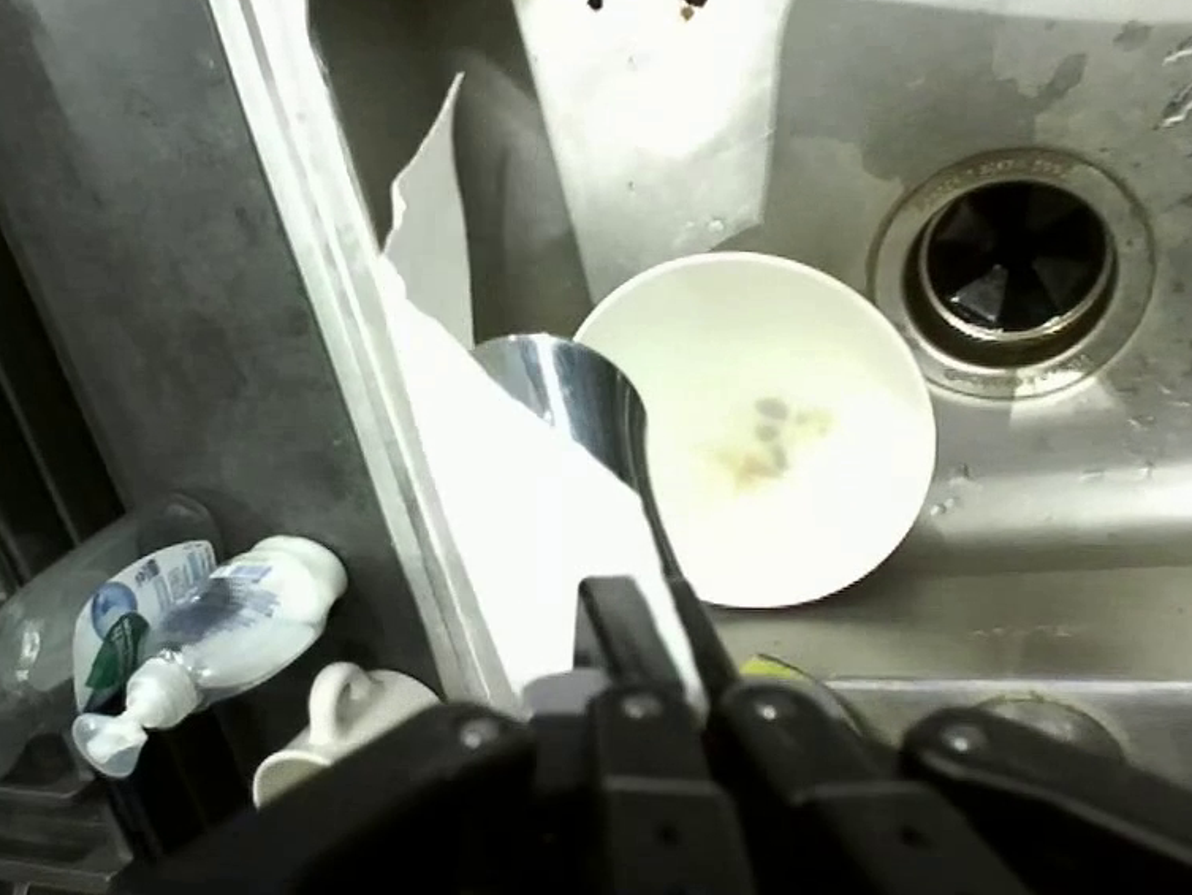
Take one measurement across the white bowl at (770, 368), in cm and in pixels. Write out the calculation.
Real span: about 17.0 cm
Edges: (702, 255), (852, 582)
Span in pixels = sqrt((852 - 702)^2 + (582 - 255)^2) = 360 px
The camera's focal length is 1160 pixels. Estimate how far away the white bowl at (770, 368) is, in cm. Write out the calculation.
Depth = focal length * real span / span in pixels = 1160 * 17.0 / 360 = 54.8 cm
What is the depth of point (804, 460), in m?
0.573
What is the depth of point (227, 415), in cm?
60.4
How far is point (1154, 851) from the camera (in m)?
0.104
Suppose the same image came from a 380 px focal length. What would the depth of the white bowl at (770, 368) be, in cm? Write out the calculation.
Depth = focal length * real span / span in pixels = 380 * 17.0 / 360 = 17.9 cm
